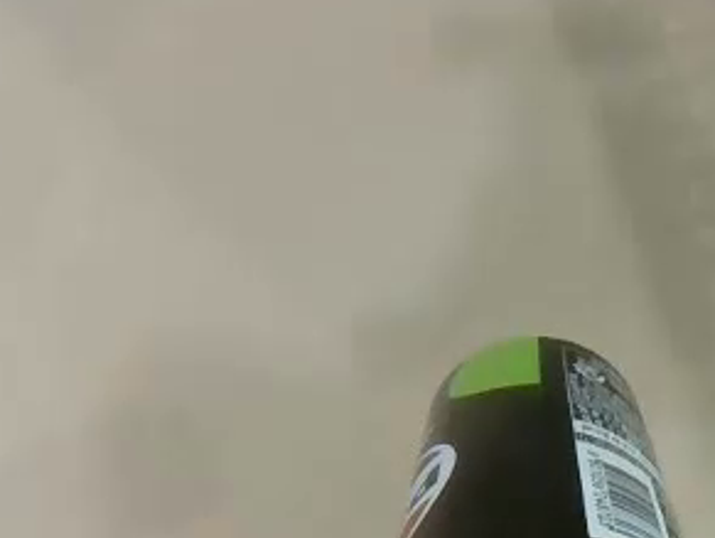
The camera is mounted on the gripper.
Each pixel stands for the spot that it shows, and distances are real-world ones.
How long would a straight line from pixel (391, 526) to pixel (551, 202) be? Around 0.151 meters.
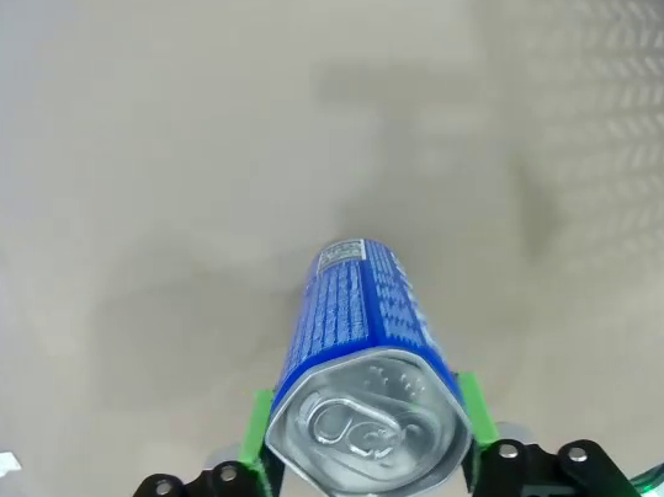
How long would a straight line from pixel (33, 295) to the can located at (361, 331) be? Around 0.226 meters.
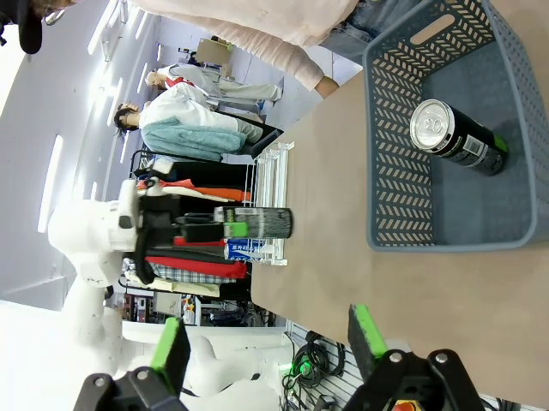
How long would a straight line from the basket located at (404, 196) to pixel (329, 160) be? Around 0.344 meters.
